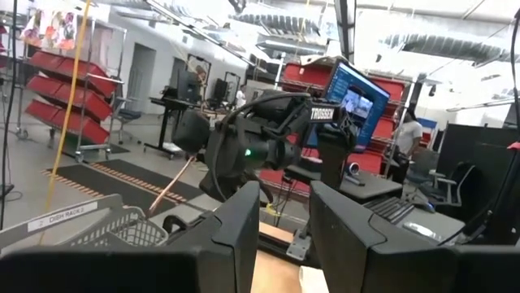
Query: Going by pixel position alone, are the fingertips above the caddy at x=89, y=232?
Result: Yes.
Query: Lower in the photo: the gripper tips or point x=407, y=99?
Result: The gripper tips.
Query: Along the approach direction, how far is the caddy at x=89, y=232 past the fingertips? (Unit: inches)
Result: Approximately 9.8 in.
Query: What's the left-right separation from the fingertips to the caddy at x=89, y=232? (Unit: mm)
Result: Left 286 mm.
